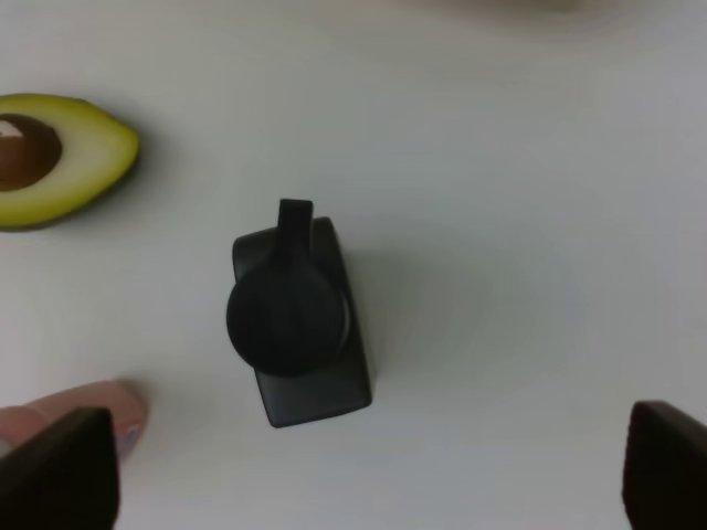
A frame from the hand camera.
what in-plane offset gets the end effector aligned with the halved green avocado at (66, 166) in the wrist cam view
Report lengths in millimeters.

Left by 126 mm; up by 5 mm

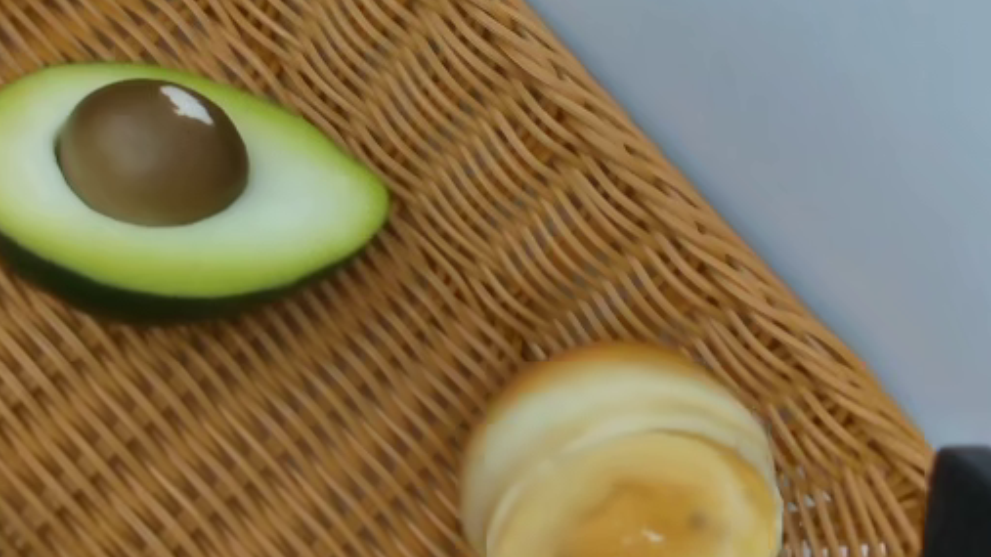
what in-plane offset gets the end effector aligned with the cut fruit at (632, 520) in the wrist cam view
Report lengths in millimeters.

Right by 37 mm; down by 70 mm

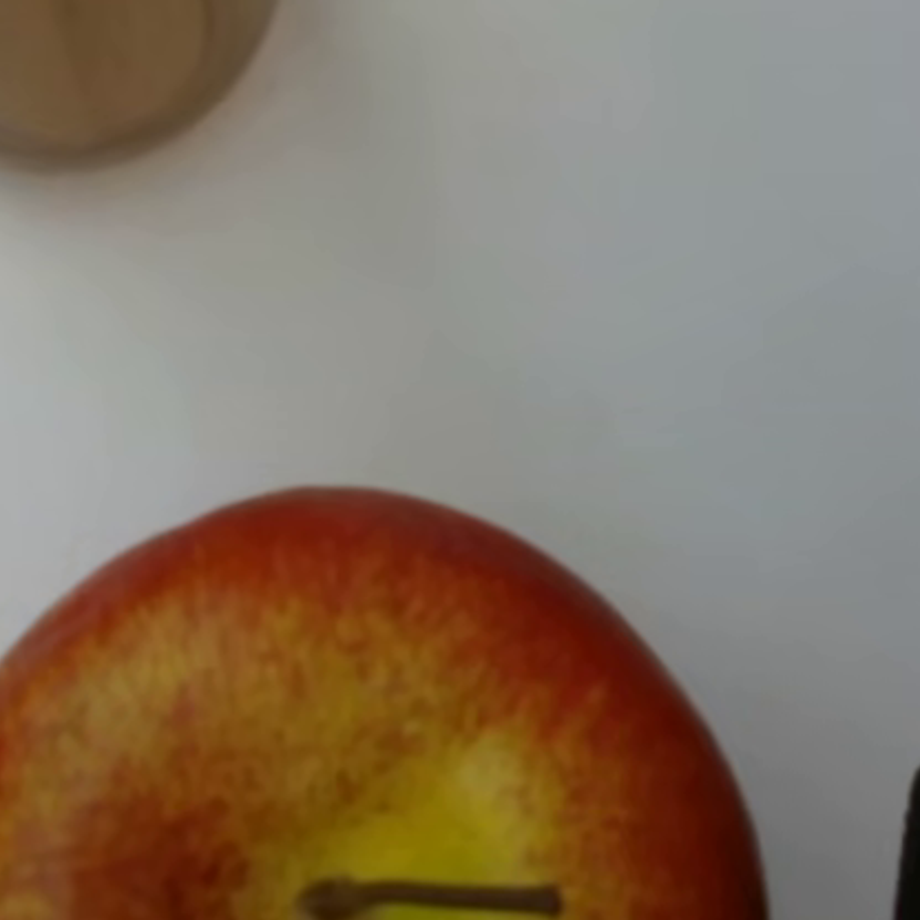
what in-plane offset gets the end effector aligned with the red apple at (326, 781) in the wrist cam view
Report lengths in millimeters.

Left by 5 mm; up by 14 mm

